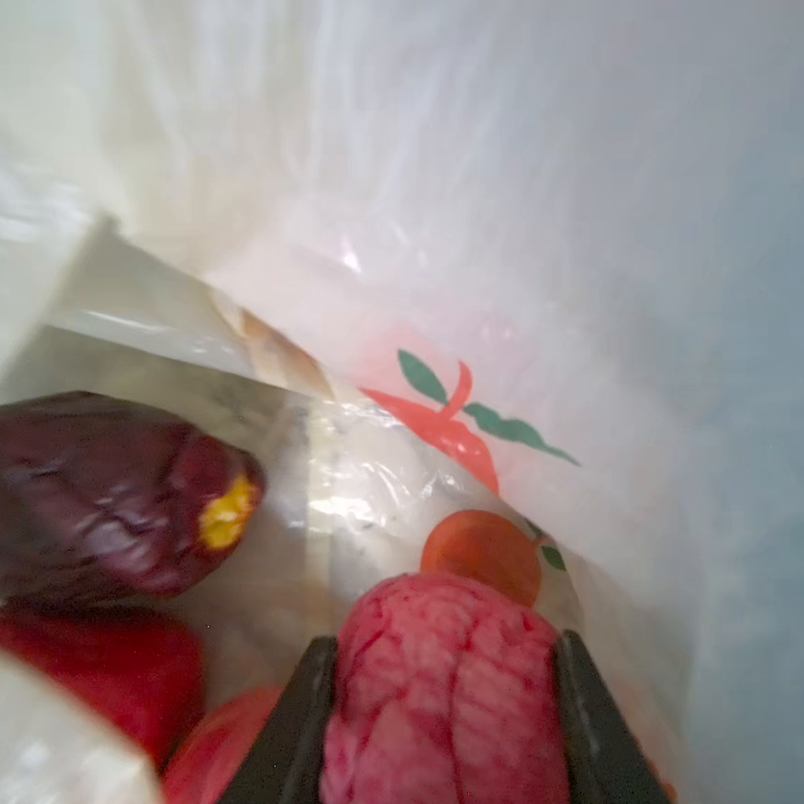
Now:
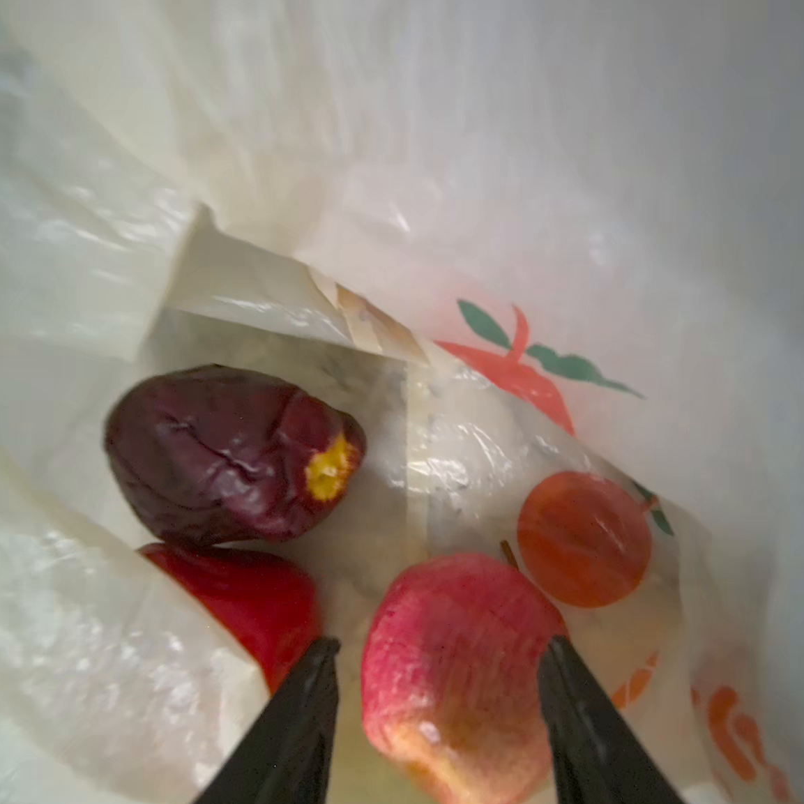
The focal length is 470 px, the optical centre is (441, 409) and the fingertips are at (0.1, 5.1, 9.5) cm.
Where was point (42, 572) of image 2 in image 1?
out of view
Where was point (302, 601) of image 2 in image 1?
[187, 661]
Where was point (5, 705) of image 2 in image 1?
out of view
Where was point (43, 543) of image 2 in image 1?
out of view
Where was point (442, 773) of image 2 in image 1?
out of view
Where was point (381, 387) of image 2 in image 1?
[282, 422]
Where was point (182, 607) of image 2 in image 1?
[44, 704]
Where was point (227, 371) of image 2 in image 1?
[102, 402]
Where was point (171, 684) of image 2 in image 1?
[27, 802]
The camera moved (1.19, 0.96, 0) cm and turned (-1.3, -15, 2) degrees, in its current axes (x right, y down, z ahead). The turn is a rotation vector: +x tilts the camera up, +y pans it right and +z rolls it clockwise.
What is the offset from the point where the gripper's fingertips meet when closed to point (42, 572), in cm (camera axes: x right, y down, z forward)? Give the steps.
In image 1: out of view, so can't triangulate
Estimated depth ≈ 10.9 cm
Right of the camera ≈ -9.3 cm
Down from the camera ≈ 3.5 cm
Offset = (right, down, depth) - fingertips = (-9.3, 3.5, 10.9) - (0.1, 5.1, 9.5) = (-9.4, -1.6, 1.4) cm
Would the fingertips close on that exact spot? no
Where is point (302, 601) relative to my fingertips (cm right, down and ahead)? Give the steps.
In image 1: (187, 661)
Lens distortion: small
With the camera's turn undone = (187, 661) rotated by (1.3, 15, -2) degrees = (338, 631)
Parallax in x = 338 - 302 = 36 px
Pixels from centre = 338 - 441 = -103 px
Depth = (focal length · move right - pixels from centre · move ahead) / parallax = (470 · 1.19 - (-103) · 0) / 36 = (559.3 - 0) / 36 = 559.3 / 36 = 15.5 cm
Right of the camera ≈ -4.6 cm
Down from the camera ≈ 5.9 cm
Offset = (right, down, depth) - fingertips = (-4.6, 5.9, 15.5) - (0.1, 5.1, 9.5) = (-4.7, 0.8, 6.0) cm
Would the fingertips close on that exact spot? no
